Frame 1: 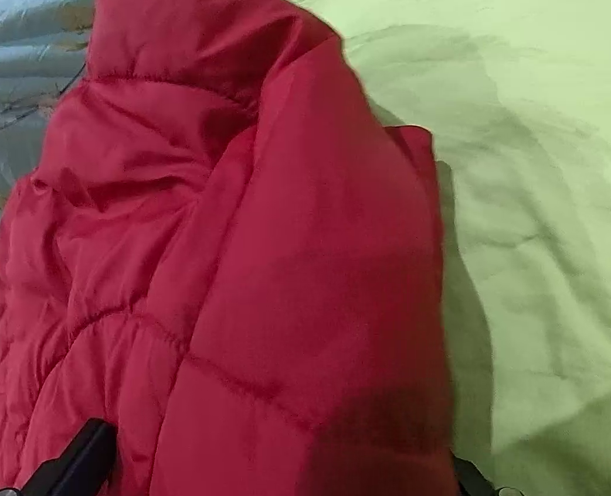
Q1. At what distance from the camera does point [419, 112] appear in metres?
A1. Around 0.131 m.

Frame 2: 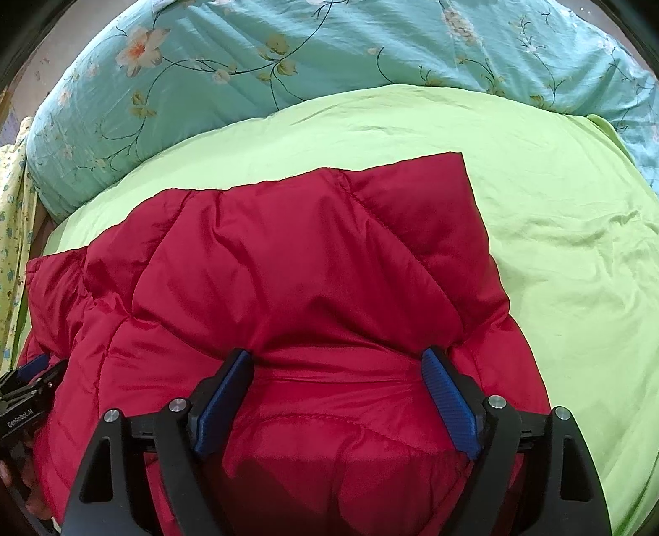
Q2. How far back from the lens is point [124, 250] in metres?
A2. Around 0.121 m.

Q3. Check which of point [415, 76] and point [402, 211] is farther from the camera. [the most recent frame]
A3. Point [415, 76].

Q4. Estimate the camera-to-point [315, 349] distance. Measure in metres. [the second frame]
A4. Around 0.108 m.

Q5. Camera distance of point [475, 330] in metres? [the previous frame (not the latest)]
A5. Around 0.096 m.

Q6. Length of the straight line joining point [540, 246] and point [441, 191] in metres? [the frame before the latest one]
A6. Around 0.040 m.

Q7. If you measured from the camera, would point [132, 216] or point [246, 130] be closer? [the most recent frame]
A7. Point [132, 216].

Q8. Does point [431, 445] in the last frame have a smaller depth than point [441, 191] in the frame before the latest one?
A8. Yes.

